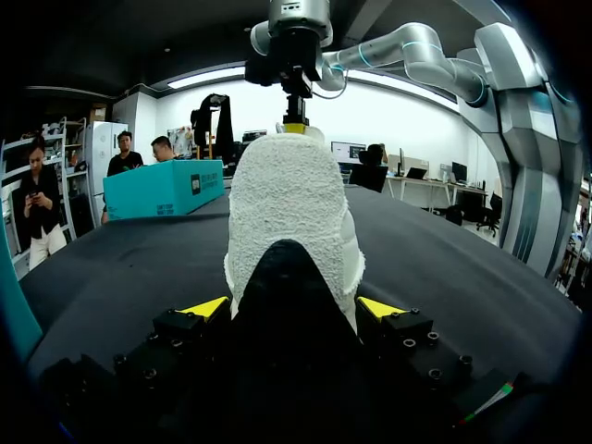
Question: At what distance from the camera does pixel <310, 202> appear? Answer in m. Leave out the unit.
Answer: 0.09

Question: Which object lies further away from the lens, the heel cup seen at <289, 199> or pixel <412, 86>?
Answer: pixel <412, 86>

Question: Determine the distance from the heel cup seen at <289, 199> to pixel <412, 86>. Answer in m. Leave out the unit.
Answer: 3.84

